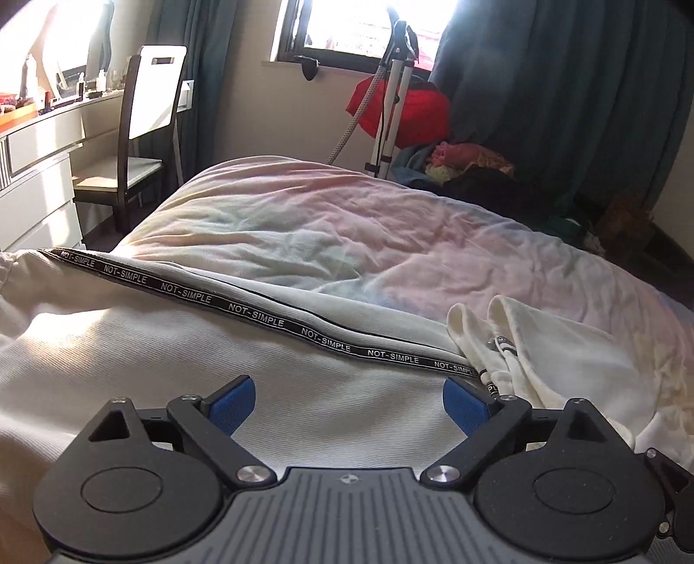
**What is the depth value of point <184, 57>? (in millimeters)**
913 millimeters

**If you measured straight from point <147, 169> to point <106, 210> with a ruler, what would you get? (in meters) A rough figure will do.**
0.53 meters

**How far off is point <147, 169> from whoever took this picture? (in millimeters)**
1099 millimeters

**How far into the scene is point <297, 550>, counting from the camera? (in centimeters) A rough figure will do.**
4 centimeters

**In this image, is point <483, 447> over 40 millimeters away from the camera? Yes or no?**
yes

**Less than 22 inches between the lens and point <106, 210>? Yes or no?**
no

